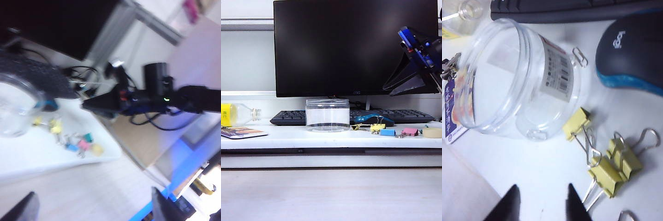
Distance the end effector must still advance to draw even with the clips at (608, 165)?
5.5 centimetres
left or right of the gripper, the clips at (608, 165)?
right
